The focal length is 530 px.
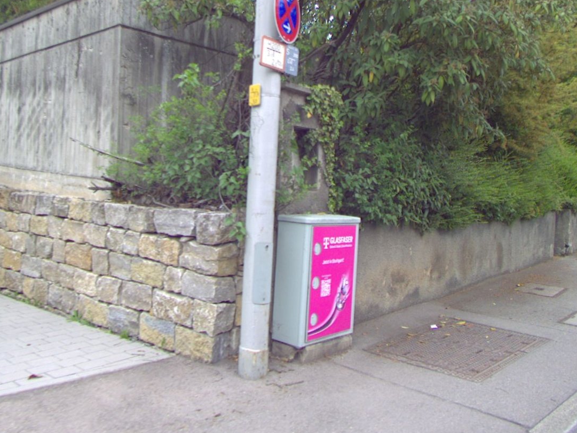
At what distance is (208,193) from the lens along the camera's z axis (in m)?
4.54

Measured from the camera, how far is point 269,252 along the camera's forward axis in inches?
168

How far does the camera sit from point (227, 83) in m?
4.43

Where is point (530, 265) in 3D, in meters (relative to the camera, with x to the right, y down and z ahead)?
(3.97, 0.77, 9.52)

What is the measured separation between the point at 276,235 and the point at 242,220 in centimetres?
49

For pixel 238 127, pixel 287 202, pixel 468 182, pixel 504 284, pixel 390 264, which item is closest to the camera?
pixel 238 127

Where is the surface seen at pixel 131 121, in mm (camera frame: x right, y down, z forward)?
(-1635, -953, 5325)

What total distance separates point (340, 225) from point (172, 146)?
5.31ft

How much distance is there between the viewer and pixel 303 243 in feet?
13.7

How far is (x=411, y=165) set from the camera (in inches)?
226

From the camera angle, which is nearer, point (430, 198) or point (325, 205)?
point (325, 205)

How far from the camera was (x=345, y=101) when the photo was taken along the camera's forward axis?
5.24 m

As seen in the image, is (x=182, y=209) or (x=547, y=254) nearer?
(x=182, y=209)

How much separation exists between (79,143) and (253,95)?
3017 millimetres

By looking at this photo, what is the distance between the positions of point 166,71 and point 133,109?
654 millimetres

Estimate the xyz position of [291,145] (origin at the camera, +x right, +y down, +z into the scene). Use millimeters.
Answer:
(14, -607, 4726)

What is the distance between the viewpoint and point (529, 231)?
9.49 metres

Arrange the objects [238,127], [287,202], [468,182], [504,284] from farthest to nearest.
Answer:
[504,284], [468,182], [287,202], [238,127]

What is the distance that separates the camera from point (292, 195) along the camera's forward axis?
14.1ft

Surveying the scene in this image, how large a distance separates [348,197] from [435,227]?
1804 mm

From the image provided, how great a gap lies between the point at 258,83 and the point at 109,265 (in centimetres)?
235

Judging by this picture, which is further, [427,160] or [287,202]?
[427,160]

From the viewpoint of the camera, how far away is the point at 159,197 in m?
4.77
